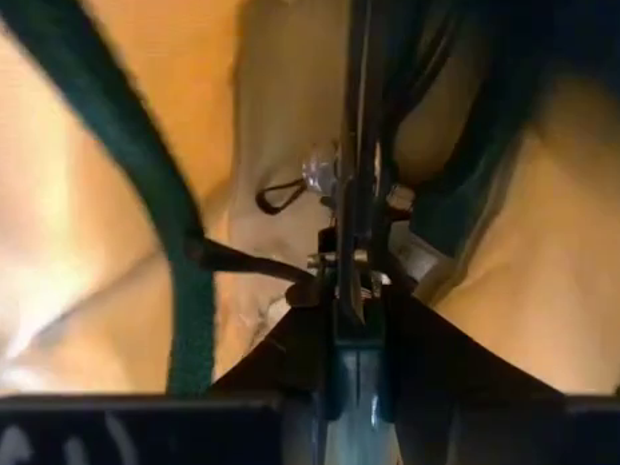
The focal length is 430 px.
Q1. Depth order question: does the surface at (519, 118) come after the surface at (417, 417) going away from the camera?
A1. yes

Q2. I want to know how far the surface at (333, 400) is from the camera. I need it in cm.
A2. 8.6

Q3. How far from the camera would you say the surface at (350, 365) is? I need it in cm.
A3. 8.3

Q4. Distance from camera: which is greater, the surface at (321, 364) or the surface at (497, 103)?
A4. surface at (497, 103)

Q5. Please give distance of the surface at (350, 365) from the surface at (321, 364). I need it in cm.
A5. 1.5

